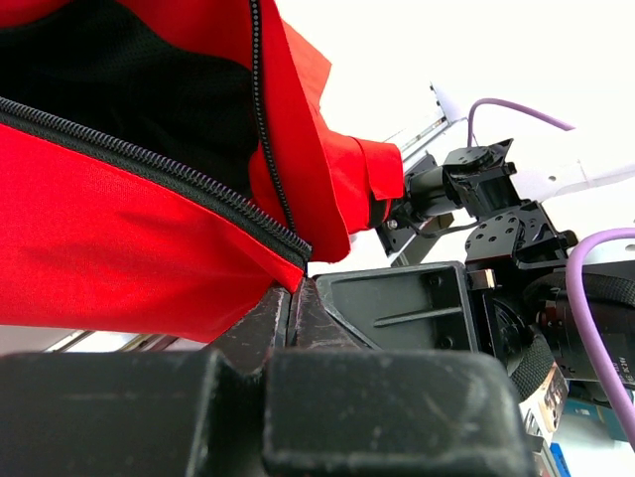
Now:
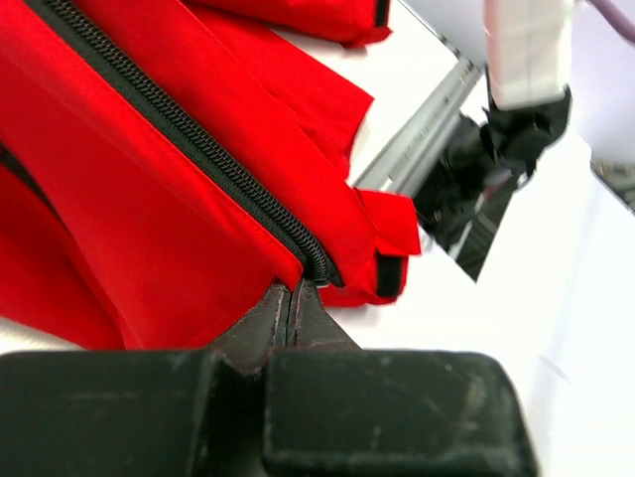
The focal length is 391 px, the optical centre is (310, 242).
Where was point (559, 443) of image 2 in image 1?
hidden
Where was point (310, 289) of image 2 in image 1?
on the gripper
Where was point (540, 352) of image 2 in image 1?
hidden
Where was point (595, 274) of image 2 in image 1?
hidden
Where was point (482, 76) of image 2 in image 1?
[452, 131]
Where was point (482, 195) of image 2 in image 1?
[426, 221]
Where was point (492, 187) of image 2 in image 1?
[433, 218]
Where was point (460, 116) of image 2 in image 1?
[426, 153]
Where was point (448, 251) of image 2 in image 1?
[388, 255]
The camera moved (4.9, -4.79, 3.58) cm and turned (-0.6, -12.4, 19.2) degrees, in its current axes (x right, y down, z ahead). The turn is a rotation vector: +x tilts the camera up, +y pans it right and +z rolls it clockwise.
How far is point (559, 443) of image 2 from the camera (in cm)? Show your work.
In image 1: hidden, so can't triangulate
Estimated depth ~ 38.3 cm
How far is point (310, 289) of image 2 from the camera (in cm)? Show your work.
In image 1: it moves with the camera, so can't triangulate
Estimated depth ~ 12.6 cm
